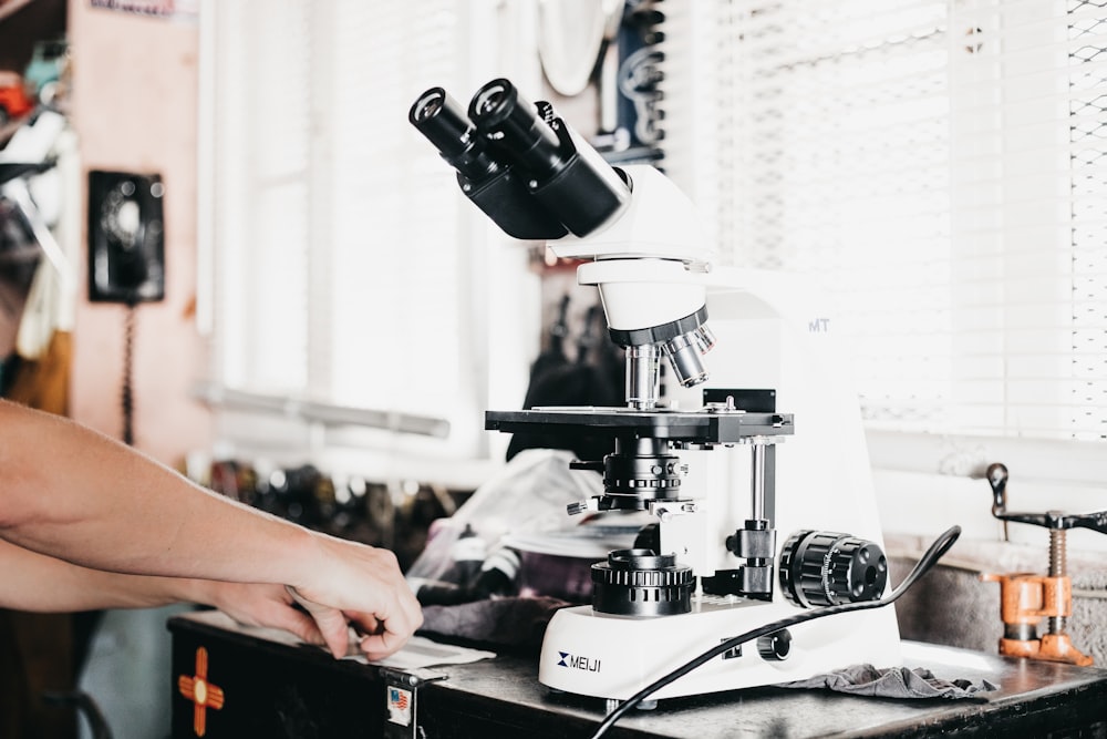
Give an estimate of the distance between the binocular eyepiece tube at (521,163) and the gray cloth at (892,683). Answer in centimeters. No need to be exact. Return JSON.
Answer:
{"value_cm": 40}
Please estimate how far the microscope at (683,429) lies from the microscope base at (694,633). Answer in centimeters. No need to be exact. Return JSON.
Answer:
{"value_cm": 13}
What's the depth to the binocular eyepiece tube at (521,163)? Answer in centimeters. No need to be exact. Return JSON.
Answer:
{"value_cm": 114}
